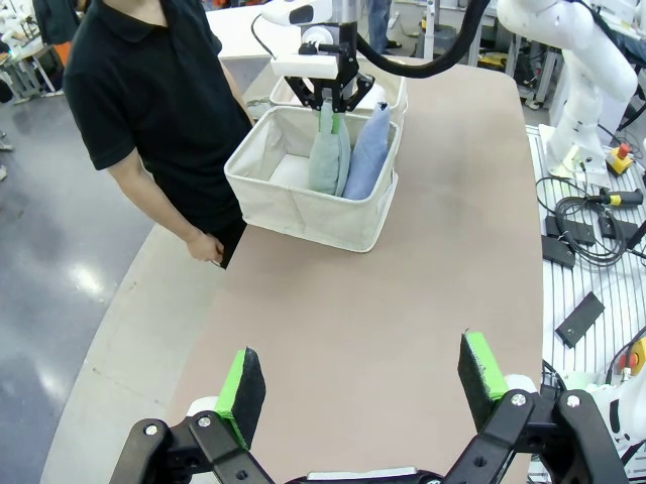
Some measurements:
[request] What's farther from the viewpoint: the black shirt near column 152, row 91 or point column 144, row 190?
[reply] Point column 144, row 190
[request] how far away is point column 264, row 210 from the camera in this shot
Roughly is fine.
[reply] 68 cm
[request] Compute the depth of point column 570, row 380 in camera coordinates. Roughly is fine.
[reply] 60 cm
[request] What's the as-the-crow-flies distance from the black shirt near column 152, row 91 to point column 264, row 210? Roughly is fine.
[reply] 34 cm
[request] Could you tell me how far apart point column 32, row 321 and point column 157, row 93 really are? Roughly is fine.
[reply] 193 cm
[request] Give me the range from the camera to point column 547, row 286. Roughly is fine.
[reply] 74 cm
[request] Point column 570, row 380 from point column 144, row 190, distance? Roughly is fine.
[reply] 102 cm
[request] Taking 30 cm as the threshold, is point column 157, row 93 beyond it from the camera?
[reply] Yes
